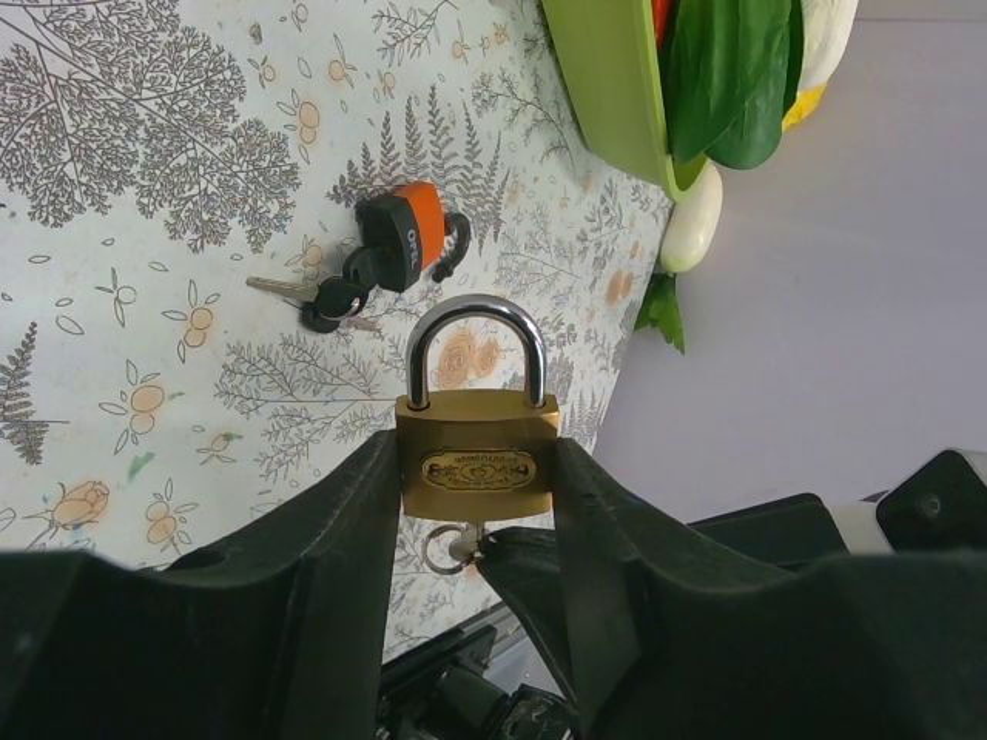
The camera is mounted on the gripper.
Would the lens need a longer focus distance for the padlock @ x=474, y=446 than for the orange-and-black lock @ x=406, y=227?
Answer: no
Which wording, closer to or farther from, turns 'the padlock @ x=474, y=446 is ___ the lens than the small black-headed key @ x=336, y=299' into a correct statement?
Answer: closer to
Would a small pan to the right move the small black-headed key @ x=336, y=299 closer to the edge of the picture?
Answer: yes
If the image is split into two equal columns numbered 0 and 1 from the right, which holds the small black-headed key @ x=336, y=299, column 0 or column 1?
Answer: column 1
